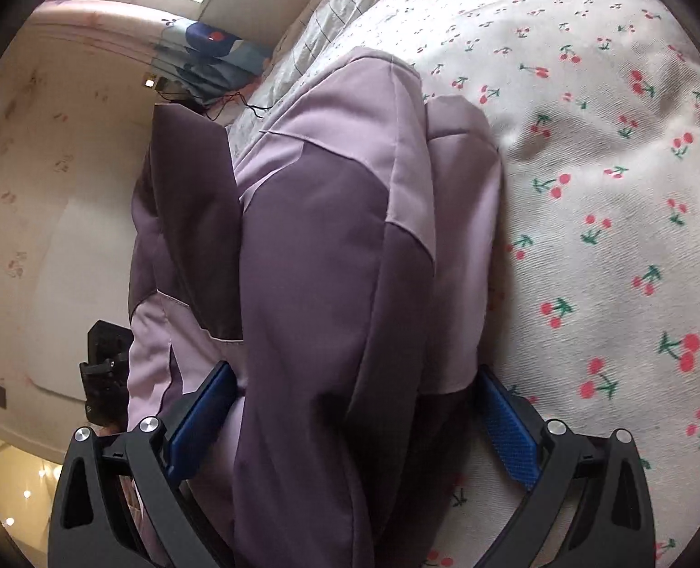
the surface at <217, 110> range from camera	81.9 centimeters
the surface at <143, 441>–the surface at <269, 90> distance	88.7 centimeters
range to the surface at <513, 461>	6.9 centimeters
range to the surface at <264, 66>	72.7 centimeters
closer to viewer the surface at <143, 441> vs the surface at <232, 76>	the surface at <143, 441>
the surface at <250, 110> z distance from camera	71.1 centimeters
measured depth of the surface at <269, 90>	66.1 centimeters
